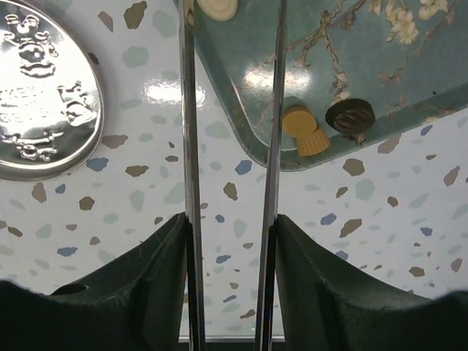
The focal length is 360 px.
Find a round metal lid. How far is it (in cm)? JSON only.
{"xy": [19, 102], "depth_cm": 26.3}
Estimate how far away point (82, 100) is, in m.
0.265
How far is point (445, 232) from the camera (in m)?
0.360
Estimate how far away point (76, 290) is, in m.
0.071
